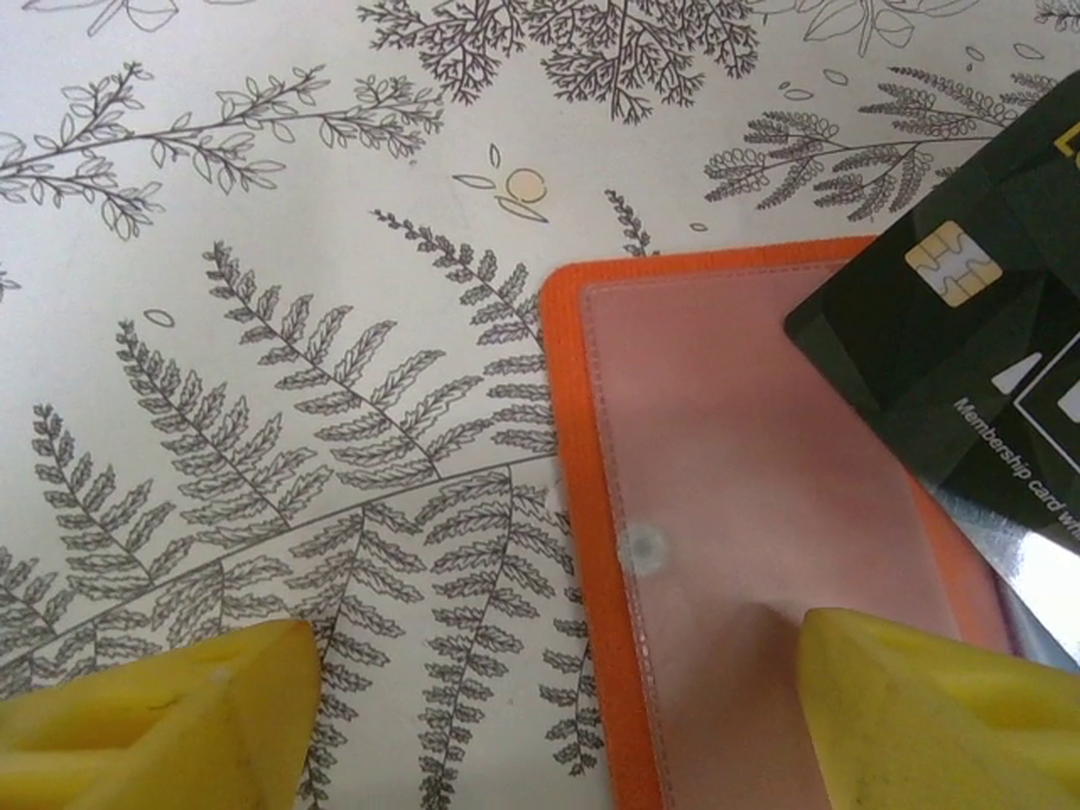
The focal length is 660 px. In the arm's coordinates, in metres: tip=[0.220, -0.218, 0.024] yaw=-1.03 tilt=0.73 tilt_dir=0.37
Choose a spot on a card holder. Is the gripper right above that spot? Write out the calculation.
Card holder: at (760, 507)
Where the gripper would land: (547, 640)
Error right in the image ≈ 0.036 m
Error up in the image ≈ 0.021 m
Image right, in the arm's axes = (cos(yaw), sin(yaw)) = (cos(-1.03), sin(-1.03)) = (0.515, -0.857)
Image up, in the arm's axes = (-sin(yaw), cos(yaw)) = (0.857, 0.515)
Move = error right * image right + error up * image up = 0.036 * (0.515, -0.857) + 0.021 * (0.857, 0.515) = (0.037, -0.020) m
Goal = tip + move = (0.220, -0.218) + (0.037, -0.020) = (0.257, -0.238) m
Length of the move = sqrt(0.037^2 + (-0.020)^2) = 0.042 m
Lined up (within 0.02 m)? 0.042 >= 0.02, so no
